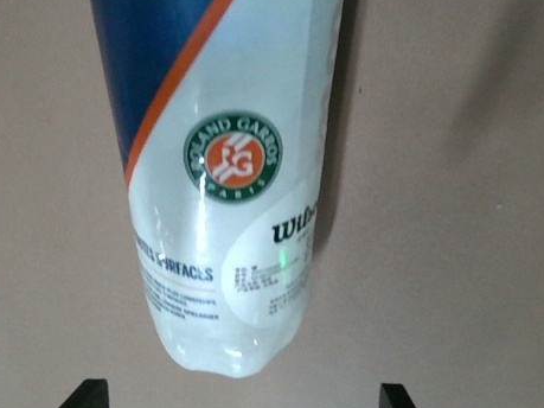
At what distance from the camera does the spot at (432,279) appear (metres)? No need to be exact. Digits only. 0.24
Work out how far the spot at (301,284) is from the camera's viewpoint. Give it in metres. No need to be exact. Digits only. 0.19
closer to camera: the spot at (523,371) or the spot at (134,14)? spot at (134,14)
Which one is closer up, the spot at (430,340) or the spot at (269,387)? spot at (430,340)
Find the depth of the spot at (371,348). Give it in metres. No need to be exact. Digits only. 0.28
